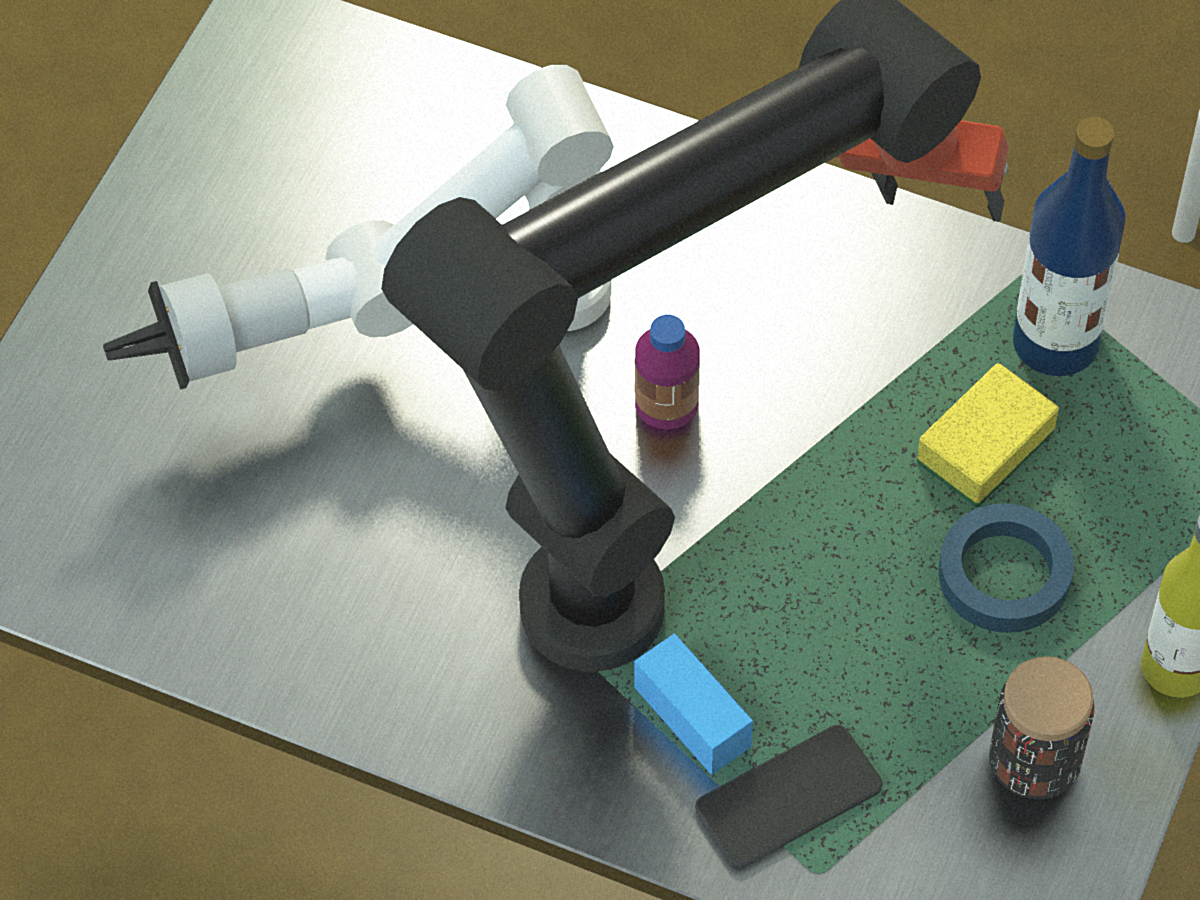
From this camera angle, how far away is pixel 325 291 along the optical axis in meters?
2.895

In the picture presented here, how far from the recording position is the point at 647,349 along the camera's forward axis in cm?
291.1

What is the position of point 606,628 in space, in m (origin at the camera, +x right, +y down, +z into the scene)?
(0.005, 0.146, 2.836)

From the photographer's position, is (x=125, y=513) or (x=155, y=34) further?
(x=155, y=34)

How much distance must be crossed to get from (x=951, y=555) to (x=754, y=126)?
557mm

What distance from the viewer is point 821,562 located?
2.907 m

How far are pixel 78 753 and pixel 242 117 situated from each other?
37.49 inches

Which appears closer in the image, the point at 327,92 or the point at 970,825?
the point at 970,825

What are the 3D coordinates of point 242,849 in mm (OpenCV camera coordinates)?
(-388, 434, 3758)

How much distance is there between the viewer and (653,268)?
306.8cm

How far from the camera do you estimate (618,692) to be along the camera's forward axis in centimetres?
284.6

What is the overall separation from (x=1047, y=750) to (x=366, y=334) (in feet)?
2.223

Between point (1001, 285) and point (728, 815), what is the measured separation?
1.894ft

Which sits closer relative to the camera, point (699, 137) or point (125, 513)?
point (699, 137)

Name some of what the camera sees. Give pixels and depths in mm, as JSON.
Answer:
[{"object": "jar", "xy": [1041, 728], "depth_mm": 2696}, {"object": "bottle", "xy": [1071, 260], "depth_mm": 2855}]

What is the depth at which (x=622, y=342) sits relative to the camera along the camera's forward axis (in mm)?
3027

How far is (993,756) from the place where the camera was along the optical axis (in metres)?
2.783

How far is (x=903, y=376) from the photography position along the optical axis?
300.4 centimetres
